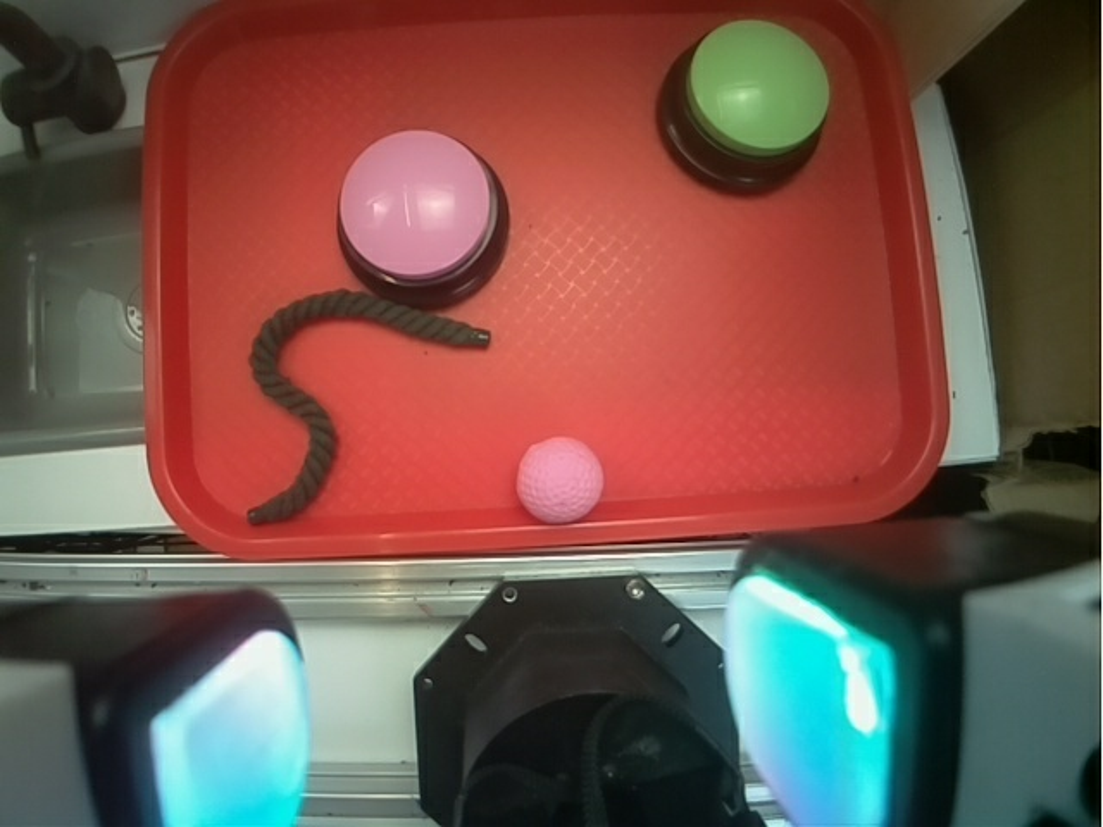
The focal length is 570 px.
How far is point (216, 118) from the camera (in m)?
0.295
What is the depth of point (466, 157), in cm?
26.3
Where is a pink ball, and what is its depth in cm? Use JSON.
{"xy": [560, 476], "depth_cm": 26.8}
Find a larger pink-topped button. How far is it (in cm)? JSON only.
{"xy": [416, 204], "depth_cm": 26.1}
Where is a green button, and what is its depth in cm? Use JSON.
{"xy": [757, 85], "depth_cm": 27.0}
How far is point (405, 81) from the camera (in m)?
0.298
